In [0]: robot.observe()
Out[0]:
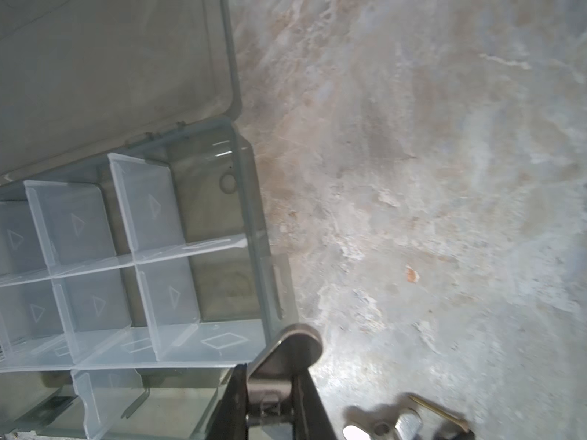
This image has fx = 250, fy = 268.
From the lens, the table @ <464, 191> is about 167 mm away.
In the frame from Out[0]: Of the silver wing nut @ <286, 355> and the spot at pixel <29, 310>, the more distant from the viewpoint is the spot at pixel <29, 310>.
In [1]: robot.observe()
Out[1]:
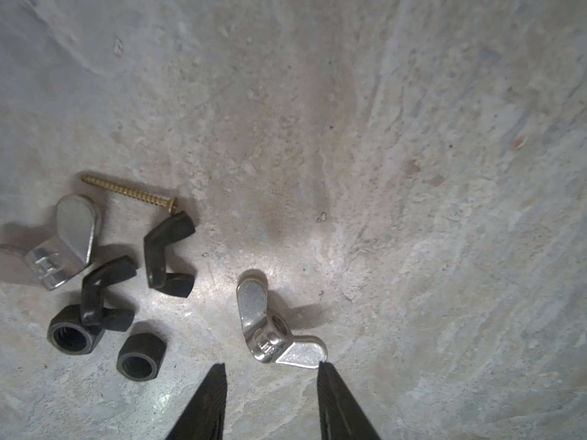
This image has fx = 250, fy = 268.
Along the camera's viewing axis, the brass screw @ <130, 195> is 95 mm out.
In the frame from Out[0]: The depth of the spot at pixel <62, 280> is 160 mm.
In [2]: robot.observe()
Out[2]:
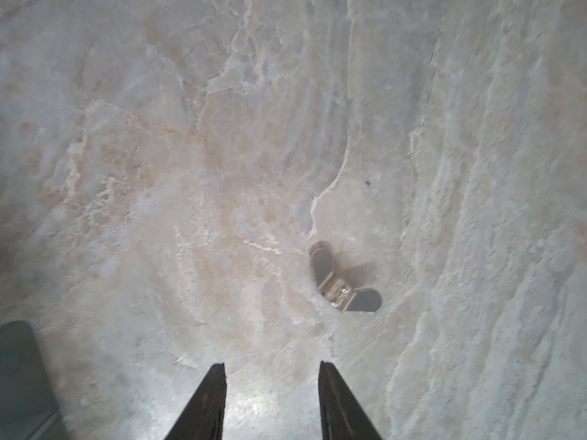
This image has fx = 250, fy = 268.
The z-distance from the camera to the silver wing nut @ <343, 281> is 181 mm.
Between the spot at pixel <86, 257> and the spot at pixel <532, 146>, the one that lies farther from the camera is the spot at pixel <532, 146>.
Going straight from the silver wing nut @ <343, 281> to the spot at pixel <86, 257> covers 176 mm.
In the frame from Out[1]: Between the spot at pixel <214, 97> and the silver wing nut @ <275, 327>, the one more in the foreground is the spot at pixel <214, 97>.
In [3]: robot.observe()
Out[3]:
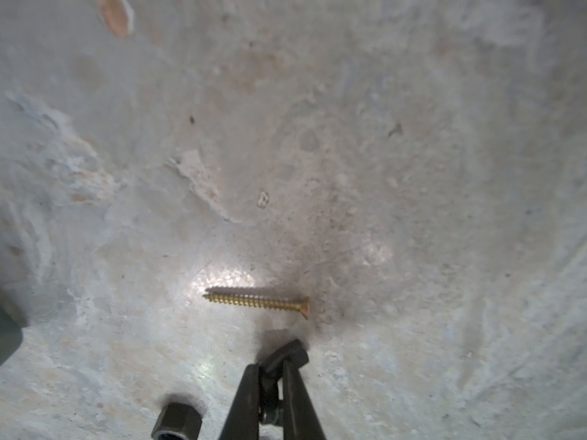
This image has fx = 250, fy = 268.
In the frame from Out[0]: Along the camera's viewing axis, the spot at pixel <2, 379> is 209 mm out.
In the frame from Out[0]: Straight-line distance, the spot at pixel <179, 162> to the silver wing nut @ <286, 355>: 162 mm.
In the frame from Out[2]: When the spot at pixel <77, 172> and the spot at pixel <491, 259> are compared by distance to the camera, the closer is the spot at pixel <77, 172>.
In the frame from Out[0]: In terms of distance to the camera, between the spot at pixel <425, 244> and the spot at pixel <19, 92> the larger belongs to the spot at pixel <19, 92>.
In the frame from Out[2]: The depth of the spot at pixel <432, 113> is 188 mm.
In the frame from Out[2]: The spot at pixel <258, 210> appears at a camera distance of 169 mm.
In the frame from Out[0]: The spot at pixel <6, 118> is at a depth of 219 mm.
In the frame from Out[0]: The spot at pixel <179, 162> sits 192 mm from the camera.
